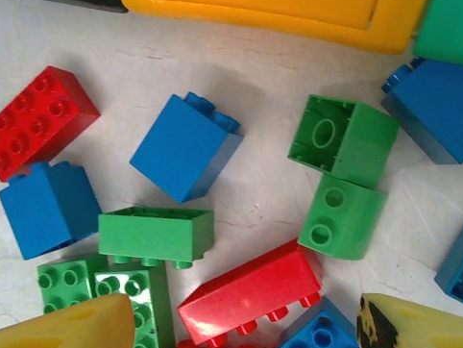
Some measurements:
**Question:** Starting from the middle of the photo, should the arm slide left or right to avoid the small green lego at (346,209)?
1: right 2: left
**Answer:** 2

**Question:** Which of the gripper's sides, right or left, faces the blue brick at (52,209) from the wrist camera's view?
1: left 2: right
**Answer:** 1

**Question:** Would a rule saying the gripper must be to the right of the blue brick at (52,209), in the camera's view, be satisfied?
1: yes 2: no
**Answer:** 1

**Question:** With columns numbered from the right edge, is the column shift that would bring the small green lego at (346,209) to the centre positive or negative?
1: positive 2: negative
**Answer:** 1

